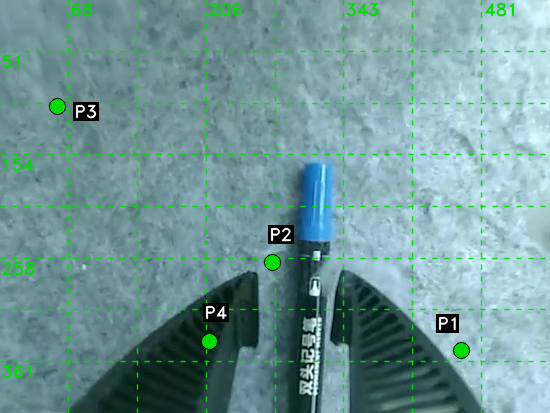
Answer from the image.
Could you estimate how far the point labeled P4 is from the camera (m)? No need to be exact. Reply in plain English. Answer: Its depth is about 0.10 meters.
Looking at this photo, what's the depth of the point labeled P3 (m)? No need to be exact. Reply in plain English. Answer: Its depth is about 0.15 meters.
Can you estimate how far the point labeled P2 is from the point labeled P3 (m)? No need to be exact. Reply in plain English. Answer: Somewhere around 0.09 meters.
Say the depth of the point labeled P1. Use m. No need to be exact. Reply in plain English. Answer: Estimated at 0.16 meters.
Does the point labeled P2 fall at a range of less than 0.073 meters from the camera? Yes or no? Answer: no
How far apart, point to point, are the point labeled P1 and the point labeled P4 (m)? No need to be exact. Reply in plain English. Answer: Estimated: 0.10 meters.
